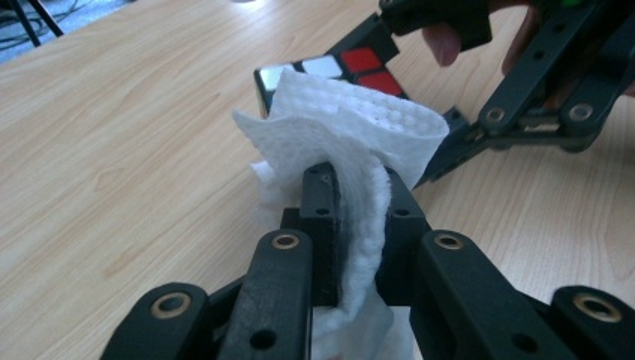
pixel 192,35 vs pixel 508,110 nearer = pixel 508,110
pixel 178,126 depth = 24.1 cm
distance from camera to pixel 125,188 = 20.9 cm
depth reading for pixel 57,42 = 30.8 cm
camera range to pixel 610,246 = 18.2 cm
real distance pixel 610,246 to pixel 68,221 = 31.6 cm
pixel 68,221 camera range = 19.5 cm
